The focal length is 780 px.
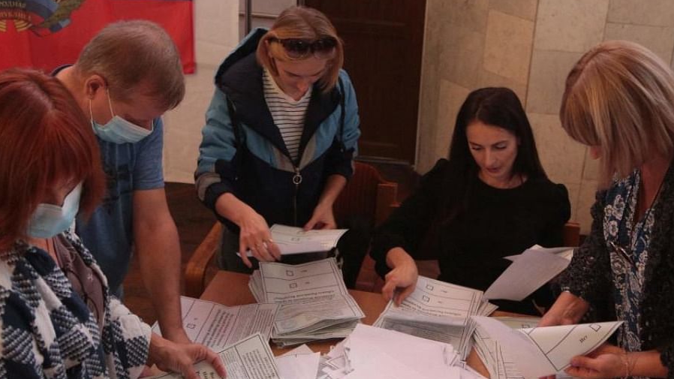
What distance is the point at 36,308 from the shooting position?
1.11 metres

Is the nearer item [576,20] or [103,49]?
[103,49]

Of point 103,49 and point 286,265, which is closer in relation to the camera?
point 103,49

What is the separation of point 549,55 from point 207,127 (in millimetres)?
2178

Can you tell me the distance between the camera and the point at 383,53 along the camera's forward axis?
5.28 meters

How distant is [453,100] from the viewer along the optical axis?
464cm

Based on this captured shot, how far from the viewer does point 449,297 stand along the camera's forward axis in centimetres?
215

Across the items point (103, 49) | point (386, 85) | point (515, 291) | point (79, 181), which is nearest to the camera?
point (79, 181)

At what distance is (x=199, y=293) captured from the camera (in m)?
2.33

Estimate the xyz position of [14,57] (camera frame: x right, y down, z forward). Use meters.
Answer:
(-1.50, -0.61, 3.66)

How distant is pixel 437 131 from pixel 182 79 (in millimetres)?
3227

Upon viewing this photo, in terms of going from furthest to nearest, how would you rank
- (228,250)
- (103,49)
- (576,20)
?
(576,20) → (228,250) → (103,49)

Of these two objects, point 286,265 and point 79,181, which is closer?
point 79,181

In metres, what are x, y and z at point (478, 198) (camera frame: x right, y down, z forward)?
(0.44, 0.03, 2.46)

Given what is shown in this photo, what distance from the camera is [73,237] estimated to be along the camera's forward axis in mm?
1396

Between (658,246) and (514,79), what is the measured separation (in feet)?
8.66

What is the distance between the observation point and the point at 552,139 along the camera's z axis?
13.4 feet

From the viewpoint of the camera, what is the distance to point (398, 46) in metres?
5.25

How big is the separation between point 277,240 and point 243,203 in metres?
0.17

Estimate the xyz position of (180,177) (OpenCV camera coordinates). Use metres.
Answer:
(-0.77, -0.06, 3.84)

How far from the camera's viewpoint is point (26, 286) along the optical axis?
1104 millimetres

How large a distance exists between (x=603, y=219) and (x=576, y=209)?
243 centimetres

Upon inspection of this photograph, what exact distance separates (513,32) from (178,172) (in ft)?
6.01
